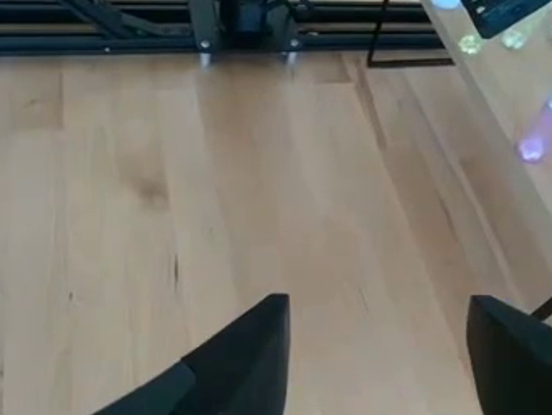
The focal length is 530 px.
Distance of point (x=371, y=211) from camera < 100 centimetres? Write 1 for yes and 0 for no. 1
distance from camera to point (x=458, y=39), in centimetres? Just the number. 49
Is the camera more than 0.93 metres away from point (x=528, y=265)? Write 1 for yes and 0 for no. 0
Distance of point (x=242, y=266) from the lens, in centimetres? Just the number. 50
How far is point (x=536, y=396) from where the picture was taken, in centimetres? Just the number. 7
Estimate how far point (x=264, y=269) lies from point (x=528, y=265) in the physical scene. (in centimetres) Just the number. 28
